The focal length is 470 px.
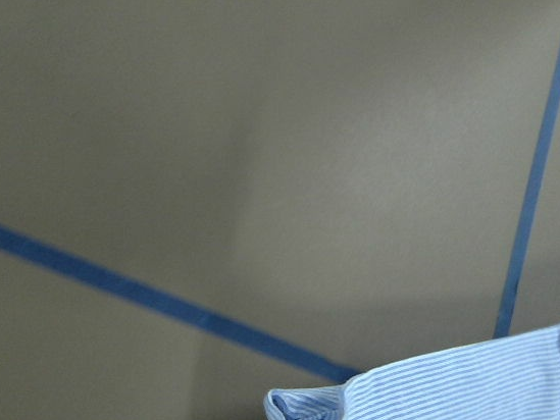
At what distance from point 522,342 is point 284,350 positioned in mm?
134

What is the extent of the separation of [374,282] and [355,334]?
30 mm

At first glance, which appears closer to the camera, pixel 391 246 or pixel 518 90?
pixel 391 246

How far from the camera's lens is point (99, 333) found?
0.726 ft

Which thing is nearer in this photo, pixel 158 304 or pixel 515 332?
pixel 158 304

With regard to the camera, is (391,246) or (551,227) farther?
(551,227)

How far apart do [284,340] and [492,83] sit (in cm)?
21.0

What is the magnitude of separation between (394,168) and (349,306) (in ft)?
0.28

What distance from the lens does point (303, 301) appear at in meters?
0.25

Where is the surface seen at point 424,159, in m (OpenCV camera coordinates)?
(0.086, -0.030, 0.282)

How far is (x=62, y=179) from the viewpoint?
229 mm

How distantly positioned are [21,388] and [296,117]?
0.19 m

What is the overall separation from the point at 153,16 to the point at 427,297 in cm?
21.5

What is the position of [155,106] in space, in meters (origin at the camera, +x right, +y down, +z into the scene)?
(-0.064, -0.053, 0.246)

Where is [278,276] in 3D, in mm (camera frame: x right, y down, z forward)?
(-1, 35, 247)

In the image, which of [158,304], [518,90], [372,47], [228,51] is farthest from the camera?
[518,90]

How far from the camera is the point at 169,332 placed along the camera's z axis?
0.23 m

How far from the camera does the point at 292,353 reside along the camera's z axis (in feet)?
0.80

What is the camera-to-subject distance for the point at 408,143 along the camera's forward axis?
28.1 centimetres

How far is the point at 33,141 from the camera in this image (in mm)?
228

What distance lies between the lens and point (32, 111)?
0.23 m

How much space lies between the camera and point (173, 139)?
0.807 feet

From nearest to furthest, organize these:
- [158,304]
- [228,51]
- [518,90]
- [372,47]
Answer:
[158,304]
[228,51]
[372,47]
[518,90]
